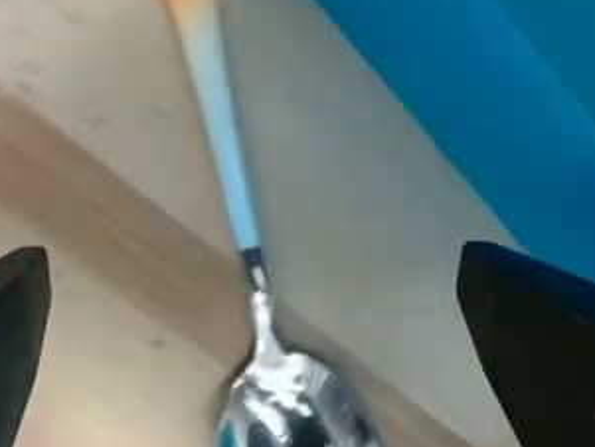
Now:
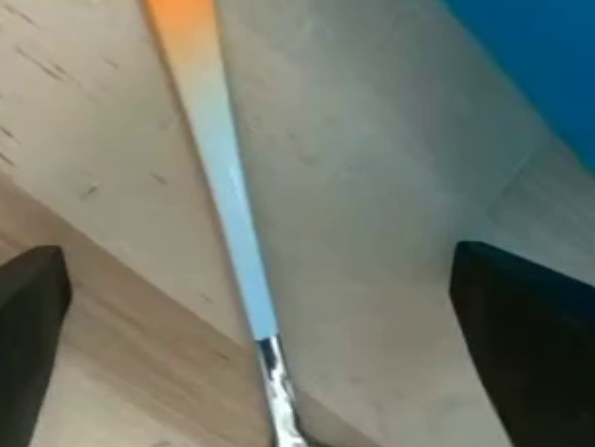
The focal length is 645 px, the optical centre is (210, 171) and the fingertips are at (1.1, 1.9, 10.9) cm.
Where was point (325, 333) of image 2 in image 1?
[298, 251]
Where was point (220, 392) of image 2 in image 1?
[209, 297]
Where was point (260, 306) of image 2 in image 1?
[245, 224]
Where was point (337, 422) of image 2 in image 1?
[307, 326]
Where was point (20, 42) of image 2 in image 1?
out of view
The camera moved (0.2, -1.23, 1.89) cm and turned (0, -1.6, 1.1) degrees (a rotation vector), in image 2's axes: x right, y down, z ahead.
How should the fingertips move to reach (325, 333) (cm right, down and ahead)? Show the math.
Match in image 1: (298, 251)
Lens distortion: small
With the camera's turn undone = (298, 251) rotated by (0, 1.6, -1.1) degrees = (318, 249)
Parallax in y = 249 - 333 = -84 px
Pixels from centre = 249 - 171 = 78 px
Depth = (focal length * move down - pixels from centre * move ahead) / parallax = (645 * (-1.23) - 78 * 1.89) / (-84) = (-793.35 - 147.42) / (-84) = -940.77 / (-84) = 11.2 cm
Right of the camera = (x - centre x) * depth / focal length = (325 - 210) * 11.2 / 645 = 2.0 cm
Down from the camera = (y - centre y) * depth / focal length = (333 - 171) * 11.2 / 645 = 2.8 cm
From the fingertips = (right, down, depth) - fingertips = (2.0, 2.8, 11.2) - (1.1, 1.9, 10.9) = (0.9, 0.9, 0.3) cm
Between the fingers? maybe
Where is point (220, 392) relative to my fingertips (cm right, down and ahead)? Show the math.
Match in image 1: (209, 297)
Lens distortion: small
With the camera's turn undone = (209, 297) rotated by (0, 1.6, -1.1) degrees = (229, 297)
Parallax in y = 297 - 392 = -95 px
Pixels from centre = 297 - 171 = 126 px
Depth = (focal length * move down - pixels from centre * move ahead) / parallax = (645 * (-1.23) - 126 * 1.89) / (-95) = (-793.35 - 238.14) / (-95) = -1031.49 / (-95) = 10.9 cm
Right of the camera = (x - centre x) * depth / focal length = (220 - 210) * 10.9 / 645 = 0.2 cm
Down from the camera = (y - centre y) * depth / focal length = (392 - 171) * 10.9 / 645 = 3.7 cm
From the fingertips = (right, down, depth) - fingertips = (0.2, 3.7, 10.9) - (1.1, 1.9, 10.9) = (-0.9, 1.8, 0.0) cm
Between the fingers? maybe
